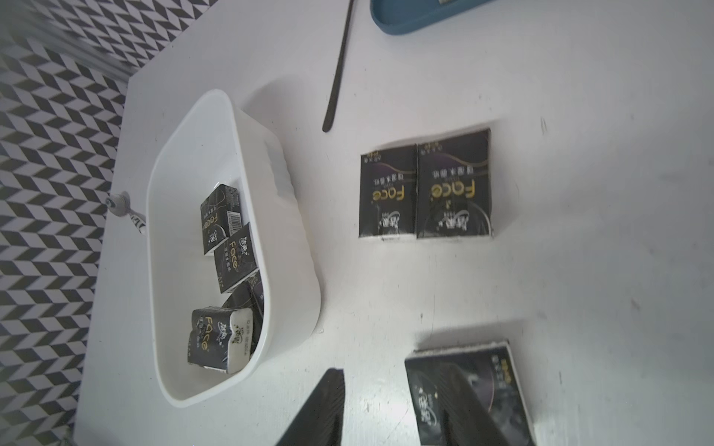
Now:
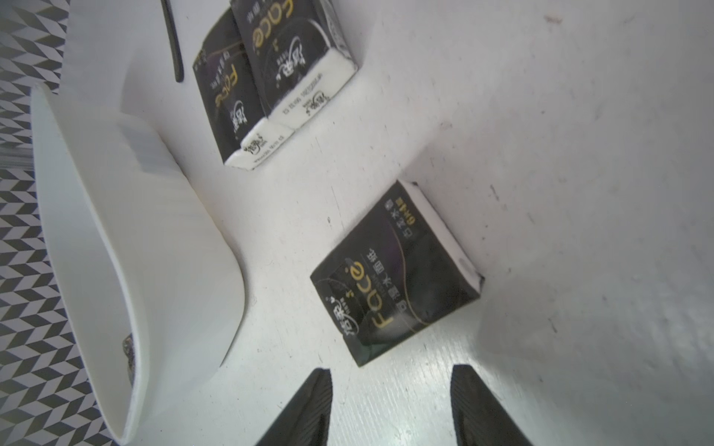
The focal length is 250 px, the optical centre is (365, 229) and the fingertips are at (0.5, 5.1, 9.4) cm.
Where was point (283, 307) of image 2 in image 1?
[349, 352]
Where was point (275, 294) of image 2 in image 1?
[345, 338]
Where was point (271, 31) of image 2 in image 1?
[449, 194]
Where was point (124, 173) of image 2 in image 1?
[268, 192]
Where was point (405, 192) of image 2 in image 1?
[511, 360]
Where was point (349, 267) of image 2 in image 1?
[447, 380]
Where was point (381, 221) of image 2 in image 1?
[485, 367]
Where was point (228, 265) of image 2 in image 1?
[316, 297]
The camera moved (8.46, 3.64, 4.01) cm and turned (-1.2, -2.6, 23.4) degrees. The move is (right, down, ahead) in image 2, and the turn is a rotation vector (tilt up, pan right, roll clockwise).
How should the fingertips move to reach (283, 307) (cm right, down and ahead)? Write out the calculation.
Match in image 1: (349, 352)
Lens distortion: small
Without the rotation = (349, 352) rotated by (1.2, 2.6, -23.4) degrees = (409, 340)
Parallax in x = 409 - 283 = 126 px
Pixels from centre = 409 - 365 = 44 px
Depth = (focal length * move right - pixels from centre * move ahead) / parallax = (250 * 8.46 - 44 * 4.01) / 126 = (2115 - 176.44) / 126 = 1938.56 / 126 = 15.4 cm
Right of the camera ≈ -5.1 cm
Down from the camera ≈ 4.5 cm
Offset = (right, down, depth) - fingertips = (-5.1, 4.5, 15.4) - (0.5, 5.1, 9.4) = (-5.6, -0.6, 6.0) cm
Would the fingertips close on that exact spot? no
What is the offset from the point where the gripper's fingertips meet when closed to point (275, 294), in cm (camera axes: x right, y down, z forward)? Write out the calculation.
Match in image 1: (345, 338)
Lens distortion: small
Without the rotation = (345, 338) rotated by (1.2, 2.6, -23.4) degrees = (400, 329)
Parallax in x = 400 - 275 = 125 px
Pixels from centre = 400 - 365 = 35 px
Depth = (focal length * move right - pixels from centre * move ahead) / parallax = (250 * 8.46 - 35 * 4.01) / 125 = (2115 - 140.35) / 125 = 1974.65 / 125 = 15.8 cm
Right of the camera ≈ -5.7 cm
Down from the camera ≈ 3.8 cm
Offset = (right, down, depth) - fingertips = (-5.7, 3.8, 15.8) - (0.5, 5.1, 9.4) = (-6.2, -1.3, 6.4) cm
Would the fingertips close on that exact spot? no
